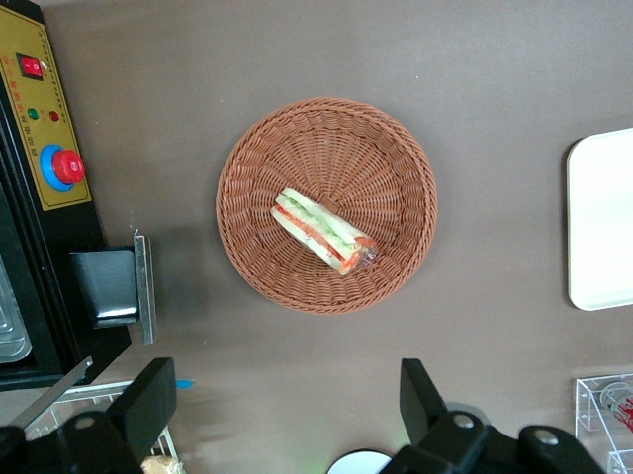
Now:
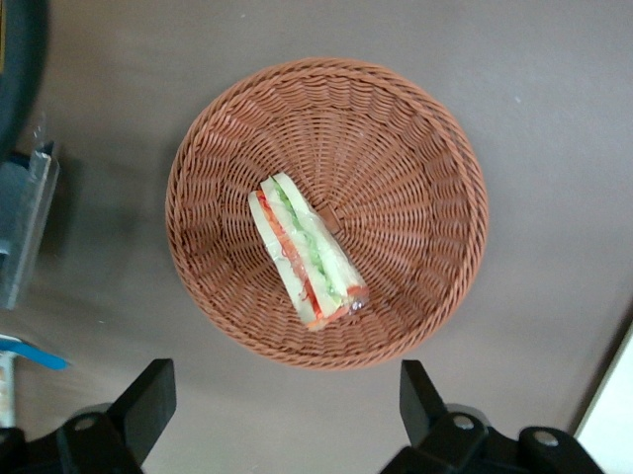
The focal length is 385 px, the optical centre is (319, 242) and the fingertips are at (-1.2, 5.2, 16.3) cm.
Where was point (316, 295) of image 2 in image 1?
[337, 250]
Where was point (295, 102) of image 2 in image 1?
[276, 139]
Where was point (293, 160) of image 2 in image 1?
[289, 176]
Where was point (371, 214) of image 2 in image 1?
[354, 190]
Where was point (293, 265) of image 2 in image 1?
[316, 239]
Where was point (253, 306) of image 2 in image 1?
[303, 285]
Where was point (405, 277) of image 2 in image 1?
[396, 223]
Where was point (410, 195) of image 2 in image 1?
[374, 166]
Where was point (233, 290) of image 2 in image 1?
[286, 279]
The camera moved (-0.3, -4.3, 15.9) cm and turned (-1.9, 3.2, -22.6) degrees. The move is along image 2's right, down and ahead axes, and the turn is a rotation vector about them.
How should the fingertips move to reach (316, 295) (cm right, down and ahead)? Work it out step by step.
Match in image 1: (337, 250)
Lens distortion: small
Without the rotation = (337, 250) rotated by (1.9, -3.2, 22.6) degrees = (314, 240)
Shift in y = 240 - 295 = -55 px
Pixels from centre = 240 - 242 = -2 px
Depth = (focal length · move down - pixels from centre · move ahead) / shift = (385 · (-4.3) - (-2) · 15.9) / (-55) = (-1655.5 - (-31.8)) / (-55) = -1623.7 / (-55) = 29.5 cm
Right of the camera = (x - centre x) · depth / focal length = (316 - 319) · 29.5 / 385 = -0.2 cm
Down from the camera = (y - centre y) · depth / focal length = (295 - 242) · 29.5 / 385 = 4.1 cm
From the fingertips = (right, down, depth) - fingertips = (-0.2, 4.1, 29.5) - (-1.2, 5.2, 16.3) = (1.0, -1.1, 13.2) cm
Between the fingers? no
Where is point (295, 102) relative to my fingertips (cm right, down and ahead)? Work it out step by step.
Match in image 1: (276, 139)
Lens distortion: small, but the shift is too small to rely on once the turn is undone
Depth ≈ 35.0 cm
Right of the camera = (x - centre x) · depth / focal length = (295 - 319) · 35.0 / 385 = -2.2 cm
Down from the camera = (y - centre y) · depth / focal length = (102 - 242) · 35.0 / 385 = -12.7 cm
From the fingertips = (right, down, depth) - fingertips = (-2.2, -12.7, 35.0) - (-1.2, 5.2, 16.3) = (-1.0, -17.9, 18.7) cm
Between the fingers? no
